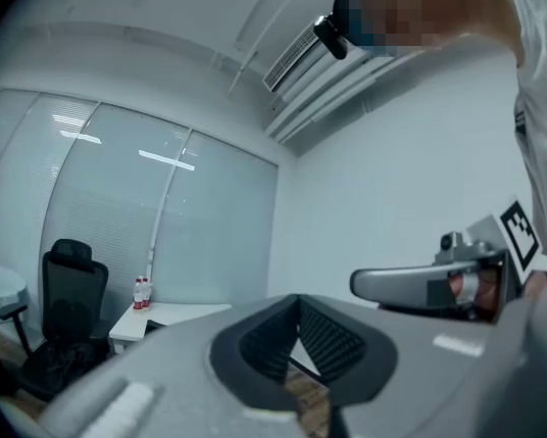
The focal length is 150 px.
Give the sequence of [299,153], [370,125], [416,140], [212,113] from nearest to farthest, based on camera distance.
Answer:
[416,140]
[370,125]
[212,113]
[299,153]

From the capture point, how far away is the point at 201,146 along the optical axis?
131.0 centimetres

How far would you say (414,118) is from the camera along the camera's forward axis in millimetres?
712

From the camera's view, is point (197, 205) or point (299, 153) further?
point (299, 153)

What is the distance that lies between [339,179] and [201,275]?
4.620ft

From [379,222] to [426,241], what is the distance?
12.62 inches

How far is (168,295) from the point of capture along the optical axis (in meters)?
0.996

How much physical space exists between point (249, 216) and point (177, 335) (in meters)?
1.422

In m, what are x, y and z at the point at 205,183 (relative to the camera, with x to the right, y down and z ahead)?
(-0.599, -0.314, 1.295)

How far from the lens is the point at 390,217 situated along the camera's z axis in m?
0.821

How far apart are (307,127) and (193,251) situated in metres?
1.947

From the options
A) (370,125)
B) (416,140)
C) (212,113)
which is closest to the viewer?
(416,140)

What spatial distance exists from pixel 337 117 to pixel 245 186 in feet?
4.011

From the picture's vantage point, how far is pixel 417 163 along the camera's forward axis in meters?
0.700

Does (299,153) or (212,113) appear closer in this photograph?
(212,113)

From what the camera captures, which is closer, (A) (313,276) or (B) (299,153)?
(A) (313,276)

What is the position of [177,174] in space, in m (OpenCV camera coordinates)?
(-0.815, -0.377, 1.175)

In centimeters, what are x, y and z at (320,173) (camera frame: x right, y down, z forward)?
(46.7, -46.1, 144.9)

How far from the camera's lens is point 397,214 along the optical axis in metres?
0.784

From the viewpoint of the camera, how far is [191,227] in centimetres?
118.3

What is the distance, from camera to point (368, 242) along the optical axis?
0.912m

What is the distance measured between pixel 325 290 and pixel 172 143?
1.793 metres

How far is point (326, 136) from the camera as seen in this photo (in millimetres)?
1493
